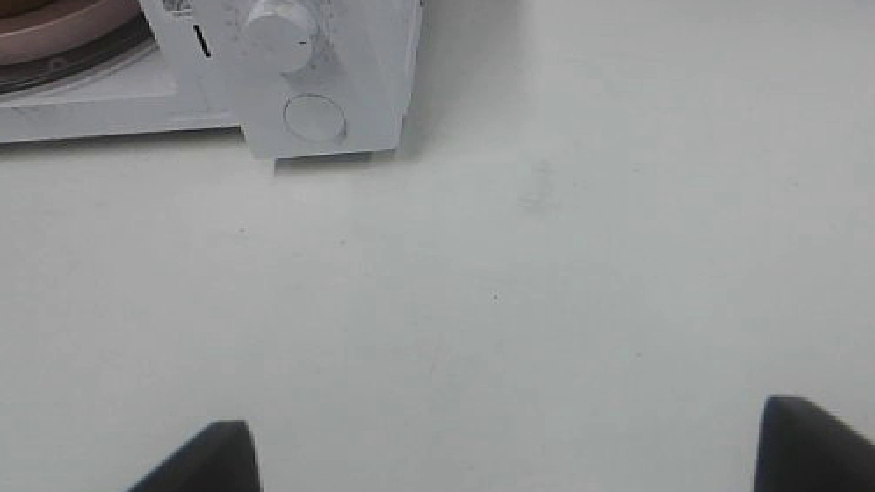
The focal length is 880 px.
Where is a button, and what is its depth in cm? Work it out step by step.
Pixel: (315, 118)
Opposite edges: (285, 119), (345, 119)
Apparent size = 345 - 285 = 60 px
Real size ~ 3.5 cm
Depth = focal length * real size / apparent size = 880 * 3.5 / 60 = 51.3 cm
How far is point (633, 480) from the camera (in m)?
0.389
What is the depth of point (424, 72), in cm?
60.8
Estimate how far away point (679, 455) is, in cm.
39.6
